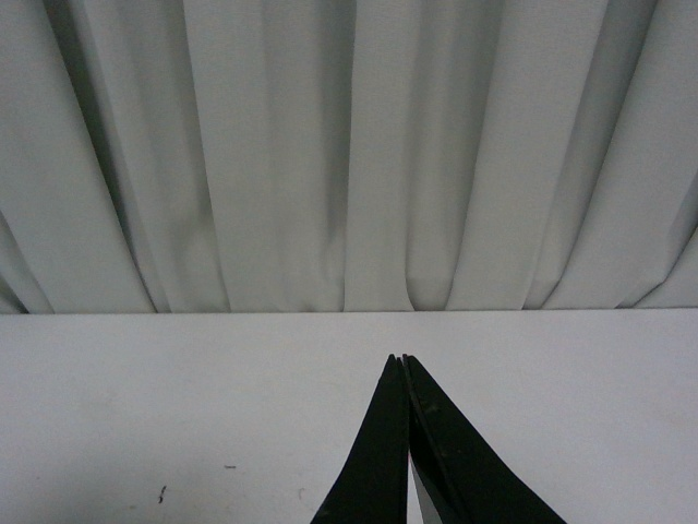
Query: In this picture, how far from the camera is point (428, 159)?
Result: It's about 419 mm away.
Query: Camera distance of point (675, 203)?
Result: 426 mm or so.
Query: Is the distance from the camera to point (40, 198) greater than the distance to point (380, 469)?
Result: yes
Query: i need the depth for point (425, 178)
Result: I'd estimate 430 mm.
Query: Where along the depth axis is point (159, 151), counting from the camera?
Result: Maybe 425 mm.
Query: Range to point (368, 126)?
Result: Looks like 380 mm.
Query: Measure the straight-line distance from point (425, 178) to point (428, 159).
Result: ~19 mm
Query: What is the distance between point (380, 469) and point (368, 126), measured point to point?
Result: Approximately 351 mm.
